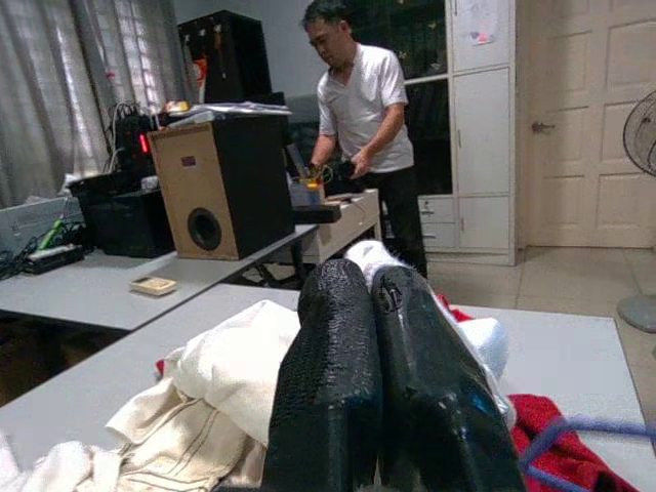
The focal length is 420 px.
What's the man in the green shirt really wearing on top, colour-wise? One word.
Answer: White
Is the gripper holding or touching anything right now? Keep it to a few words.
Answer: White cloth, by the look of it
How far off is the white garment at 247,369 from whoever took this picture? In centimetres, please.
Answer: 24.7 centimetres.
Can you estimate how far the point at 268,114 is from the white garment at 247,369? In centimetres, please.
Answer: 93.0 centimetres.
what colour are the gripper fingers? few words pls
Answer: Black
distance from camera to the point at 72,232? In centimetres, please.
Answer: 125.9 centimetres.
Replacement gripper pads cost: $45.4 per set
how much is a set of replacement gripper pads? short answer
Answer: $45.4 per set
